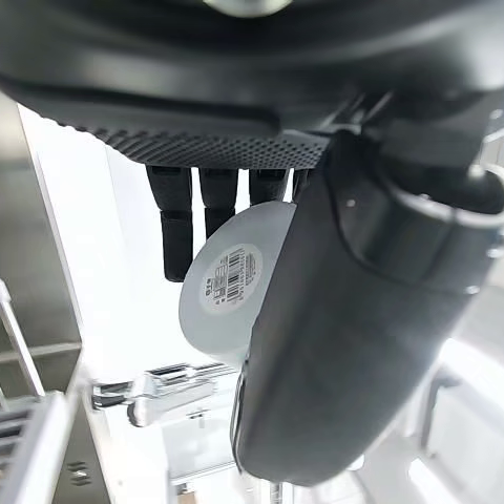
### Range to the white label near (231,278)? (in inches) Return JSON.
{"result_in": 4.5}

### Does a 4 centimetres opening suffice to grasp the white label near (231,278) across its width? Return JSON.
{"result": true}

